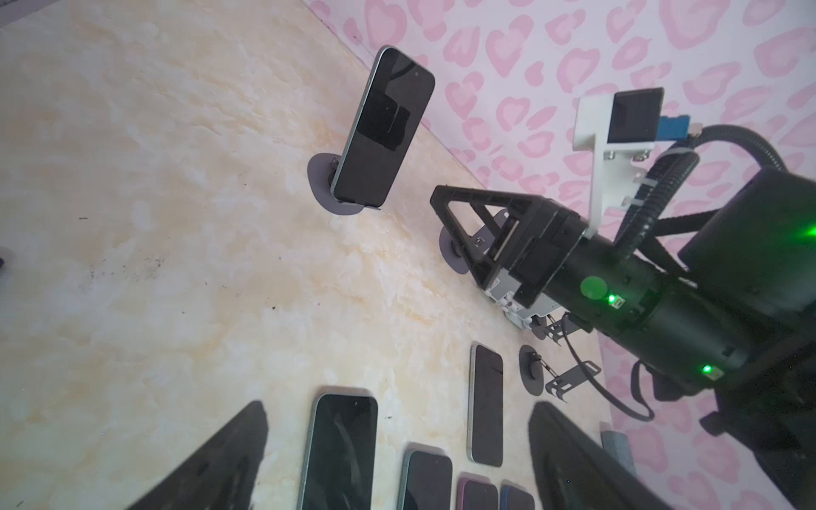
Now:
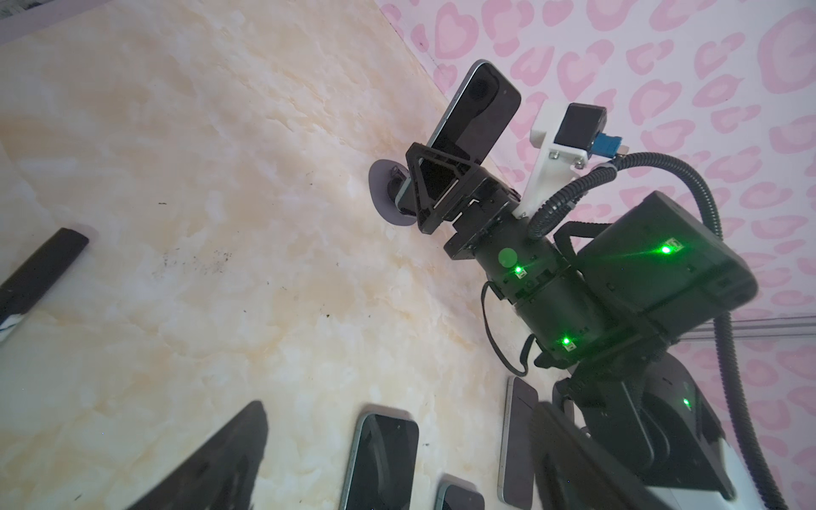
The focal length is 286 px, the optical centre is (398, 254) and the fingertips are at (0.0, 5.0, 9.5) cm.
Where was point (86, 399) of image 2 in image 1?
[19, 412]
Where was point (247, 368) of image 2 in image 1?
[191, 365]
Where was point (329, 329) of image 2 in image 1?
[276, 320]
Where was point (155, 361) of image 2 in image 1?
[90, 369]
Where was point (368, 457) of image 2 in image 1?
[325, 435]
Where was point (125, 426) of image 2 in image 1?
[63, 433]
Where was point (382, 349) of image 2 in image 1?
[334, 334]
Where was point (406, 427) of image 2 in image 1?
[367, 404]
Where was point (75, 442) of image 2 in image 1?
[12, 453]
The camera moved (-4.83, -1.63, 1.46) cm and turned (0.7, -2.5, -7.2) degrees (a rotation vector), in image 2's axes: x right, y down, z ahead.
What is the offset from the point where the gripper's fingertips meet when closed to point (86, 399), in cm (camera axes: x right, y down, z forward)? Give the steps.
Match in image 1: (19, 412)
Lens distortion: small
With the camera's turn undone = (19, 412) rotated by (-0.7, 2.5, 7.2) degrees = (34, 362)
Parallax in x = 34 - 86 = -52 px
Pixels from centre = 34 - 398 = -364 px
Depth = (focal length * move right - pixels from centre * move ahead) / parallax = (286 * (-4.83) - (-364) * 1.46) / (-52) = (-1381.38 - (-531.44)) / (-52) = -849.94 / (-52) = 16.3 cm
Right of the camera ≈ -17.9 cm
Down from the camera ≈ 7.8 cm
Offset = (right, down, depth) - fingertips = (-17.9, 7.8, 16.3) - (0.0, 5.0, 9.5) = (-17.9, 2.8, 6.8) cm
Would closing now pinch that exact spot? no
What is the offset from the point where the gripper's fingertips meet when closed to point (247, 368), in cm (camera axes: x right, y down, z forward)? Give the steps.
Match in image 1: (191, 365)
Lens distortion: small
With the camera's turn undone = (191, 365) rotated by (-0.7, 2.5, 7.2) degrees = (197, 340)
Parallax in x = 197 - 247 = -50 px
Pixels from centre = 197 - 398 = -201 px
Depth = (focal length * move right - pixels from centre * move ahead) / parallax = (286 * (-4.83) - (-201) * 1.46) / (-50) = (-1381.38 - (-293.46)) / (-50) = -1087.92 / (-50) = 21.8 cm
Right of the camera ≈ -11.5 cm
Down from the camera ≈ 8.2 cm
Offset = (right, down, depth) - fingertips = (-11.5, 8.2, 21.8) - (0.0, 5.0, 9.5) = (-11.5, 3.2, 12.3) cm
Would closing now pinch that exact spot? no
